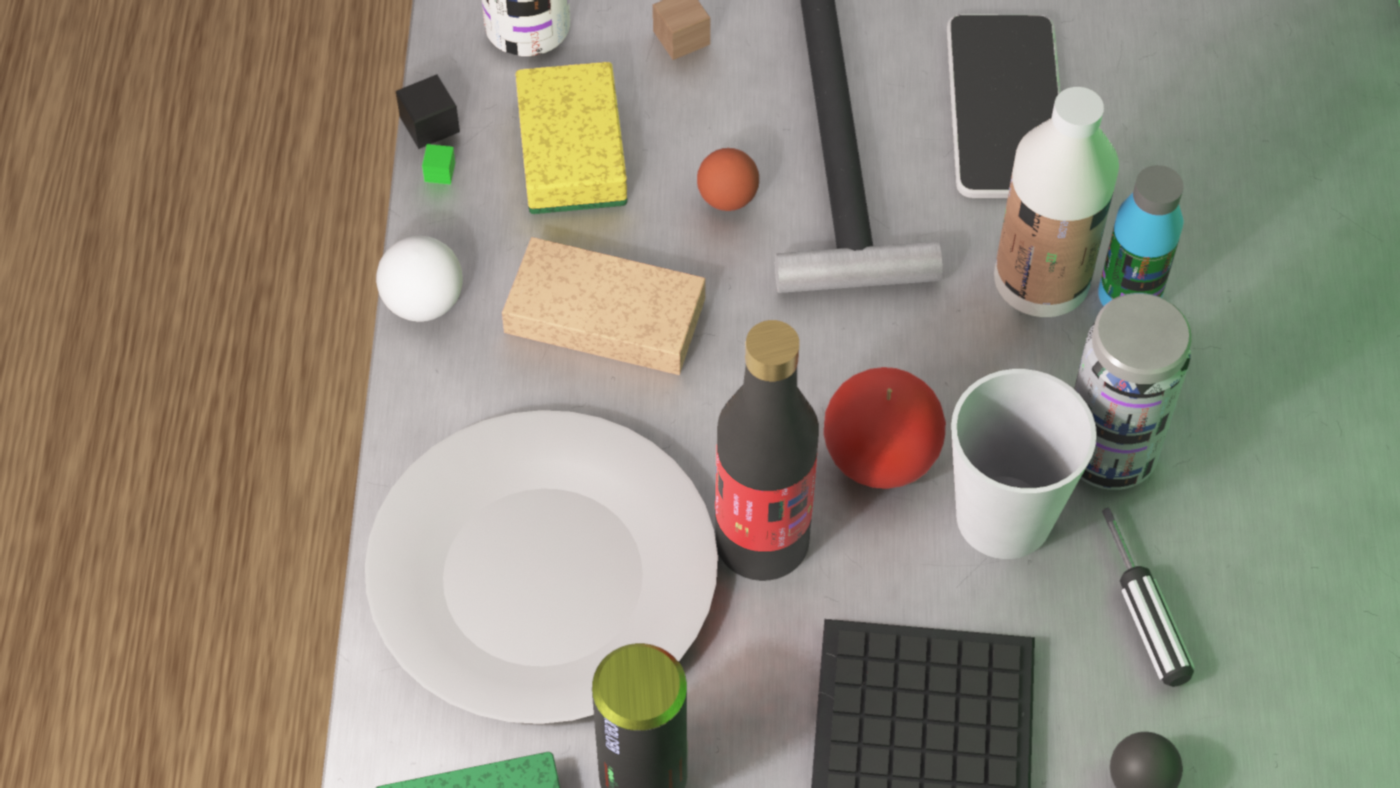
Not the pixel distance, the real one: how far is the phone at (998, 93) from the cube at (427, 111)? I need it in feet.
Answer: 1.3 feet
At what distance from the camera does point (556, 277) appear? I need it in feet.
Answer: 5.4 feet
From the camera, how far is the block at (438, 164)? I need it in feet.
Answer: 5.6 feet
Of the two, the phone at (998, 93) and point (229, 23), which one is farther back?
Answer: point (229, 23)
